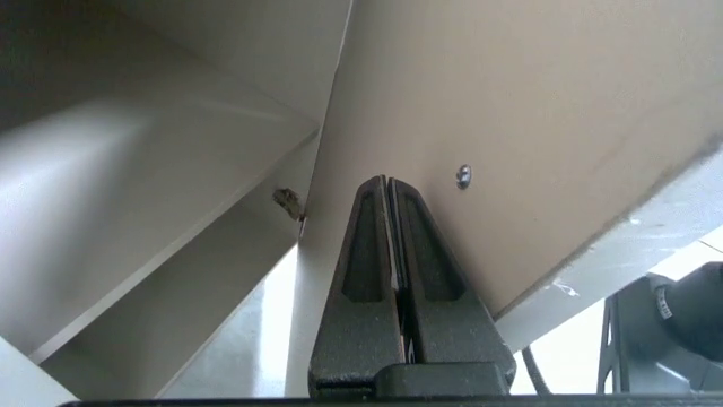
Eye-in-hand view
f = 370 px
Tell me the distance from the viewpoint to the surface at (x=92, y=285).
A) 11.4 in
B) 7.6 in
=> A
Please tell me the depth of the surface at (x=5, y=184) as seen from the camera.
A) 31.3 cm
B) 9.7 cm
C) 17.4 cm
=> A
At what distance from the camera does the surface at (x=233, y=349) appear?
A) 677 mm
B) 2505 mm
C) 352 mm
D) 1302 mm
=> A
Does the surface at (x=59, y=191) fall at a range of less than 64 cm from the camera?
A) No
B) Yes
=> B
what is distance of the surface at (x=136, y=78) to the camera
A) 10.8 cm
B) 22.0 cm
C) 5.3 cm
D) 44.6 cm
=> D
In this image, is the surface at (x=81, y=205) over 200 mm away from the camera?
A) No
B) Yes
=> B
